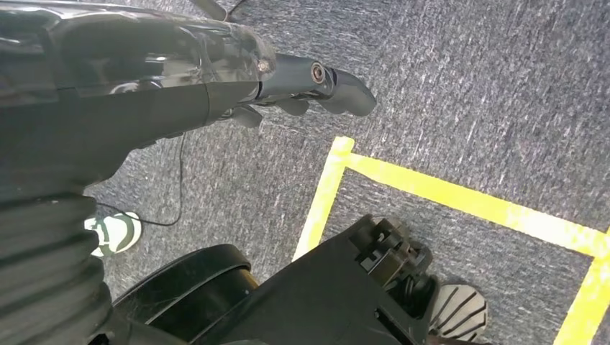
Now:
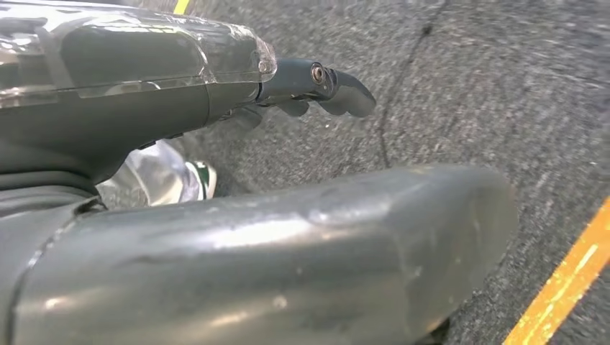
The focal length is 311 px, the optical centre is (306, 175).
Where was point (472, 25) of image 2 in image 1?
out of view
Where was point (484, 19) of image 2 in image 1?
out of view
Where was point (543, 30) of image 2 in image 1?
out of view
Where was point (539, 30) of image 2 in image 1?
out of view
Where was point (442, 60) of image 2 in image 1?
[307, 25]
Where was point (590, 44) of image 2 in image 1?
out of view
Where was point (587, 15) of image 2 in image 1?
out of view
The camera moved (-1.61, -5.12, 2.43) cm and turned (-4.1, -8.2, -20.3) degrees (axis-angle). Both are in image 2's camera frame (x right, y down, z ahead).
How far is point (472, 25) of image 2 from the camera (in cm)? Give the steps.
Match in image 1: out of view, so can't triangulate
Estimated depth ≈ 23.8 cm
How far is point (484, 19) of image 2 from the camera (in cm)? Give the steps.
Match in image 1: out of view, so can't triangulate
Estimated depth ≈ 23.5 cm
